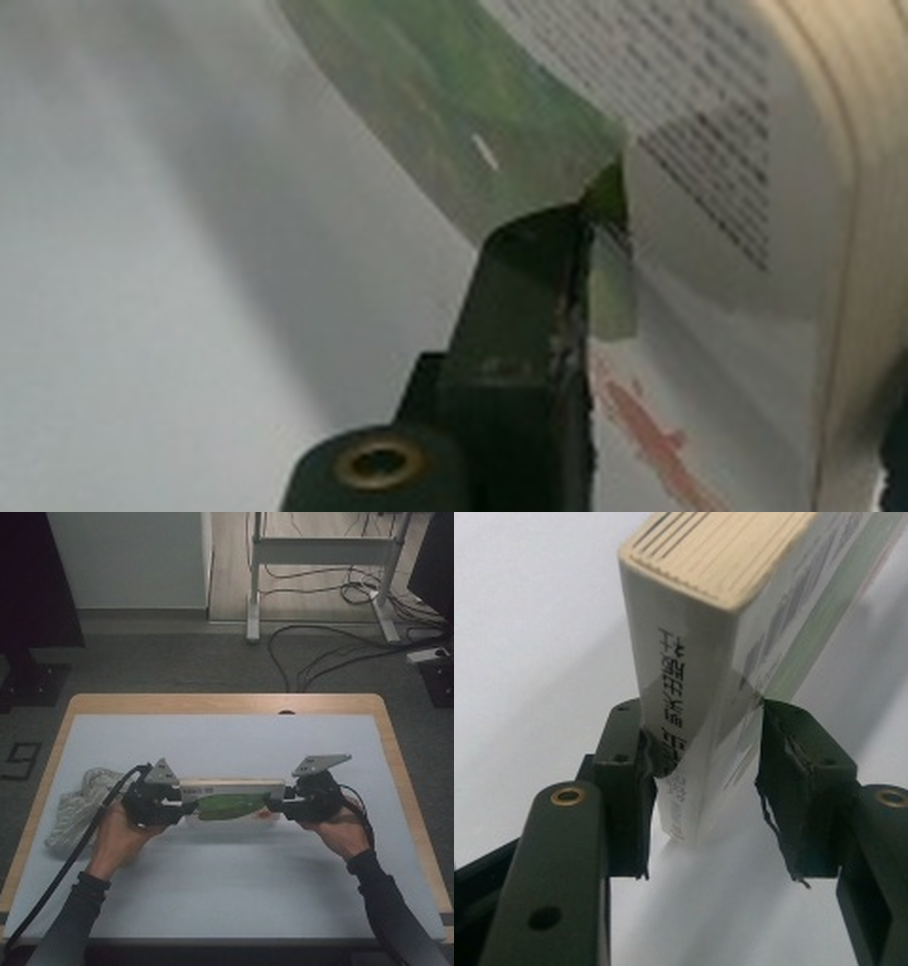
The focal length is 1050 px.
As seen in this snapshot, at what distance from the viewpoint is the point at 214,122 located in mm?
254

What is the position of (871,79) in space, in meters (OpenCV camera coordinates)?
(0.023, -0.010, 0.055)

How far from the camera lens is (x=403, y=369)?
8.07 inches

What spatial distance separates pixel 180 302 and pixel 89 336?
0.064 feet

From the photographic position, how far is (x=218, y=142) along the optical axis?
25.0 cm

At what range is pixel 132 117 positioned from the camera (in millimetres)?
261

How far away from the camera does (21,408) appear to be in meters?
0.22

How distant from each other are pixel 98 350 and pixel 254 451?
44 millimetres

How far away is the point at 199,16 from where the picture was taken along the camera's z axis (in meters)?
0.28

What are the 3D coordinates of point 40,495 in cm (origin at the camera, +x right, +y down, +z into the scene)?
(-7.5, 4.4, 21.2)

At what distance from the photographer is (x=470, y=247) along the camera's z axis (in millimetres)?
216

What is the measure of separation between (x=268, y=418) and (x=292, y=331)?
0.02 m

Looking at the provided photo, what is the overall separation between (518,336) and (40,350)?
0.17 m

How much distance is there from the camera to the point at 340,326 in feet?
0.70

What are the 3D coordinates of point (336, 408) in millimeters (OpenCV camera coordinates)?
(-21, 28, 204)

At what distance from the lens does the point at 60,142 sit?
263 millimetres
